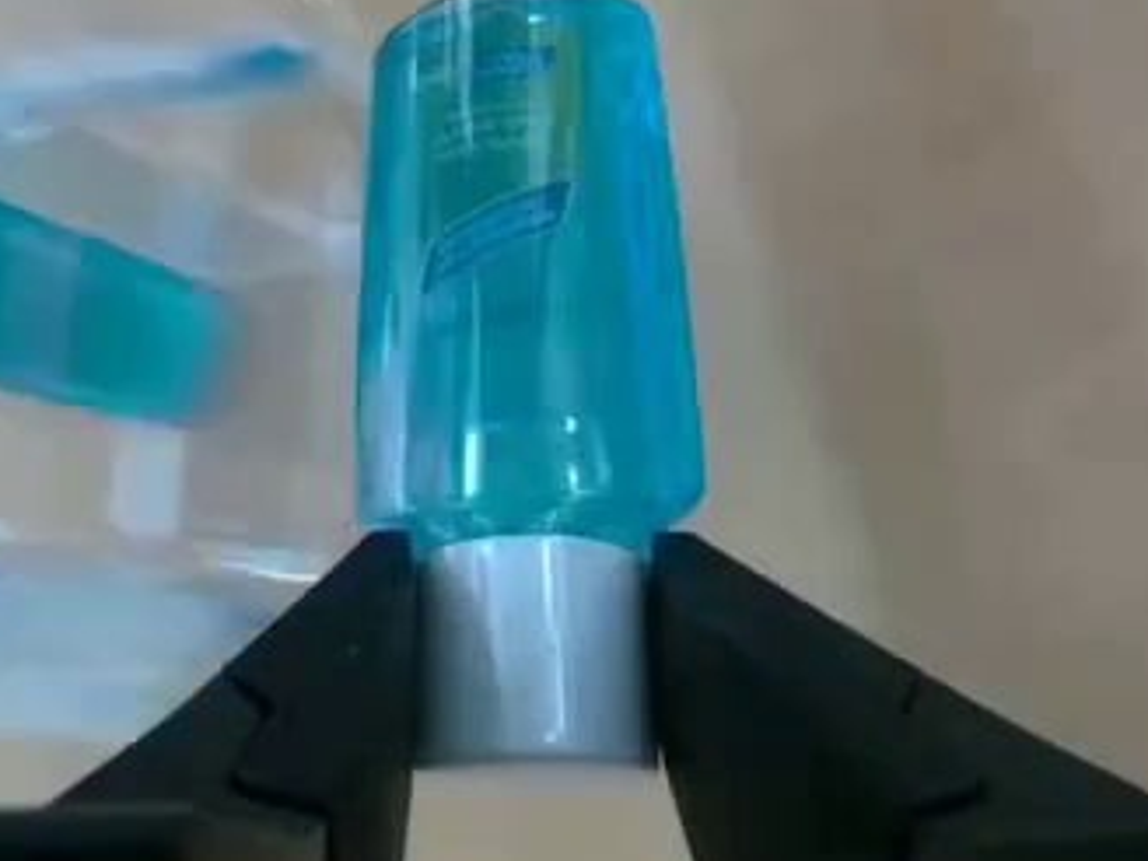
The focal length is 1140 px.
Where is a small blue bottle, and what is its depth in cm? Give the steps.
Pixel: (530, 421)
Opposite edges: (361, 373), (690, 367)
Apparent span = √((690 - 361)² + (373 - 367)²) = 329 px
True span ≈ 3.1 cm
Depth = focal length · true span / apparent span = 1140 · 3.1 / 329 = 10.7 cm
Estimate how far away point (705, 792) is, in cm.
8.9
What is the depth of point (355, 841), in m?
0.068
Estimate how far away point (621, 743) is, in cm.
9.1
